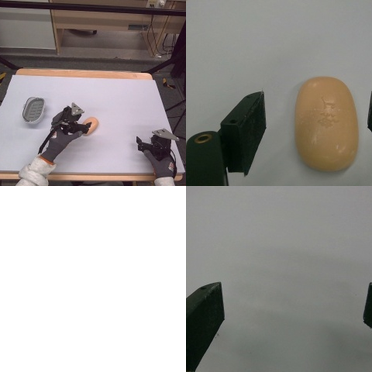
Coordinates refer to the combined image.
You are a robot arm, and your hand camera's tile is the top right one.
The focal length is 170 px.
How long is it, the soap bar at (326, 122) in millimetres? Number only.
88

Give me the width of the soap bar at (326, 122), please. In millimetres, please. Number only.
56

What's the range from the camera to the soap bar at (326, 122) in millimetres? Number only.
147

